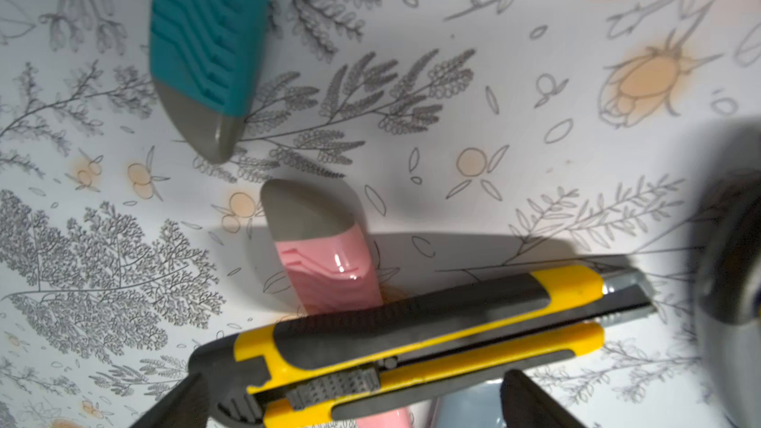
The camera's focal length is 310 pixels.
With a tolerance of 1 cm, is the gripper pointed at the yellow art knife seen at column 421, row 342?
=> No.
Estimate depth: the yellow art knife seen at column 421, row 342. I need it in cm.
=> It's about 10 cm away.
